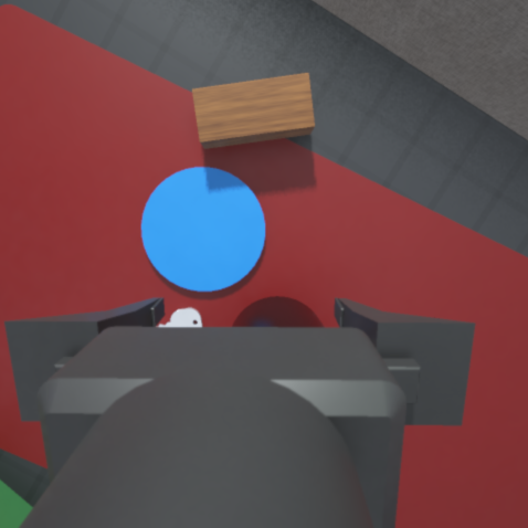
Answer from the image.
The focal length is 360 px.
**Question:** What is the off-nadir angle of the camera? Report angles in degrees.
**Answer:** 6

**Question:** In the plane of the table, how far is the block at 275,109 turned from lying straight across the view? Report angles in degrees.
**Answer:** 8

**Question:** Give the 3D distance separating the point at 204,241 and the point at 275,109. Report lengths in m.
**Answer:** 0.11

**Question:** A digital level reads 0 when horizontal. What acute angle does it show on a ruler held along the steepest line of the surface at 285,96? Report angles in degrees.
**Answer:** 0

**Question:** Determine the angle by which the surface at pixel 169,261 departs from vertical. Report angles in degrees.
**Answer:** 90

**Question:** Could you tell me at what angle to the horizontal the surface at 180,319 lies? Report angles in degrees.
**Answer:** 0

